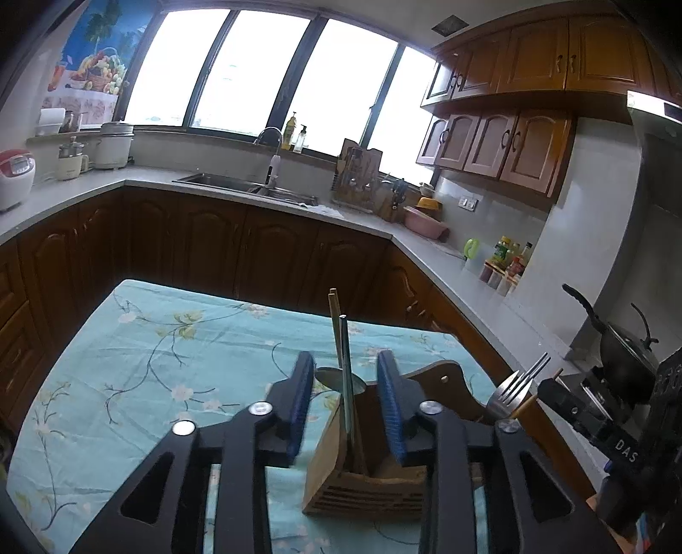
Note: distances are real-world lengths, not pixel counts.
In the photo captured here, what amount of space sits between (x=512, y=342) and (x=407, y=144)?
149.4 cm

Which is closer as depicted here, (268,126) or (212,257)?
(212,257)

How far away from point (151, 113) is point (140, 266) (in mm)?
1169

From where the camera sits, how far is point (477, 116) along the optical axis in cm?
123.4

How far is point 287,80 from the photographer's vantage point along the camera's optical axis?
130.2 cm

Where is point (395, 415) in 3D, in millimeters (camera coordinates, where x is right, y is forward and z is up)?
(16, 79, -41)

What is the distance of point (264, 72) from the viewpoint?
1272 mm

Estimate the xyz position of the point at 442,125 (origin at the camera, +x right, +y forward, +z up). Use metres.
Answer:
(0.652, 1.510, 1.099)

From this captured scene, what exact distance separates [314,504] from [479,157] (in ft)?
5.21

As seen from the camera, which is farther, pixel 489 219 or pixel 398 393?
pixel 489 219

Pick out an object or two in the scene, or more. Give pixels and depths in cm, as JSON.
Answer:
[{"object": "teal floral tablecloth", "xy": [170, 362], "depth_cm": 26.8}]

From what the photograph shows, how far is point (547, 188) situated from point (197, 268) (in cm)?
152.0

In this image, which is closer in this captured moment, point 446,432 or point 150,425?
point 446,432

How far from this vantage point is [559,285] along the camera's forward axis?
76.7cm

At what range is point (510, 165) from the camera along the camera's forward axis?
1016mm

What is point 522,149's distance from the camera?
36.98 inches

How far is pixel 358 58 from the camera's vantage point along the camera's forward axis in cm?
130.6

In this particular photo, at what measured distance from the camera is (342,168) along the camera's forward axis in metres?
1.51
